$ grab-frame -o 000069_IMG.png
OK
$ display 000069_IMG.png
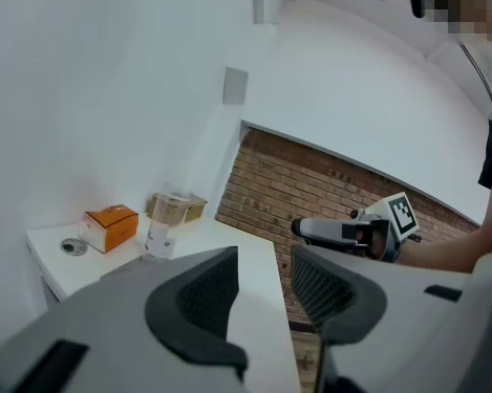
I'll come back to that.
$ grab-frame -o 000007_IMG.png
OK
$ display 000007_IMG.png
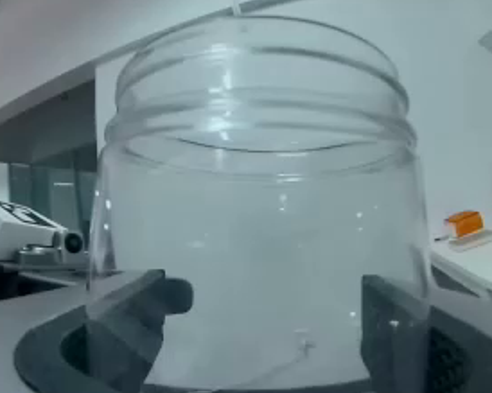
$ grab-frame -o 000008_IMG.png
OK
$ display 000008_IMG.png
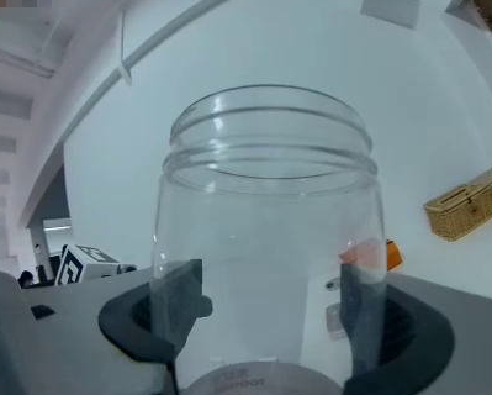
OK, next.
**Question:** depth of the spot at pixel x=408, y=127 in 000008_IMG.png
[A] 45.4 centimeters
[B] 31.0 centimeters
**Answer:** A

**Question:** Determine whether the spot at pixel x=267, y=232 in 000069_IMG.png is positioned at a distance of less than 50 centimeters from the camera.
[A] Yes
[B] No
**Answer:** B

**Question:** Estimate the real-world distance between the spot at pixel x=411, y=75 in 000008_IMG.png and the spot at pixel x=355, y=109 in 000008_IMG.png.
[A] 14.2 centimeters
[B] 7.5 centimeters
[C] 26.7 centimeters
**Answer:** C

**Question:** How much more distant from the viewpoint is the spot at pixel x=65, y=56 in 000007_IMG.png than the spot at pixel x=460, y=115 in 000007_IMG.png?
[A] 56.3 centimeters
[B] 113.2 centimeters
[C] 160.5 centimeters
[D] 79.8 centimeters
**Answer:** A

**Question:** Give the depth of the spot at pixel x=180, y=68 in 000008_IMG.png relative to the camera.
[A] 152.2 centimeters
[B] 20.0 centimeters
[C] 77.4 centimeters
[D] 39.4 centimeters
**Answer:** C

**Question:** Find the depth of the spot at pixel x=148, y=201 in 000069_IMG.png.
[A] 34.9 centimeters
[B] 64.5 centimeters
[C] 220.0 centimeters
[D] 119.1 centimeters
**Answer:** B

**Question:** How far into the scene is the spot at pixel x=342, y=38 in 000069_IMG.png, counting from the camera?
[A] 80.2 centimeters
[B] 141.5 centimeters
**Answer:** A

